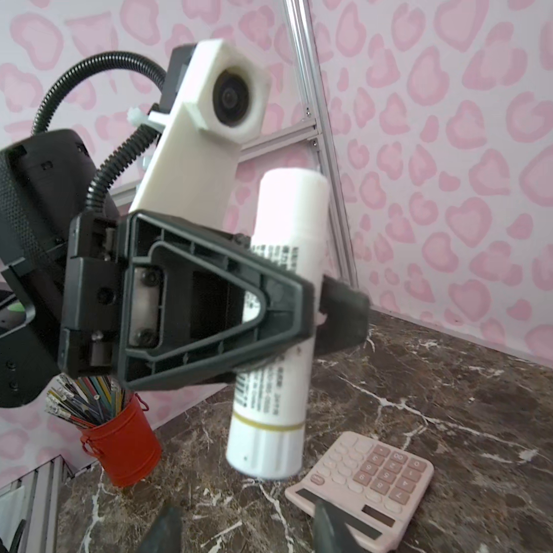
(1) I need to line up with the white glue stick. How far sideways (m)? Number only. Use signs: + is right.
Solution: +0.008
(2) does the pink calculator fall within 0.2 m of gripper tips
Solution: nope
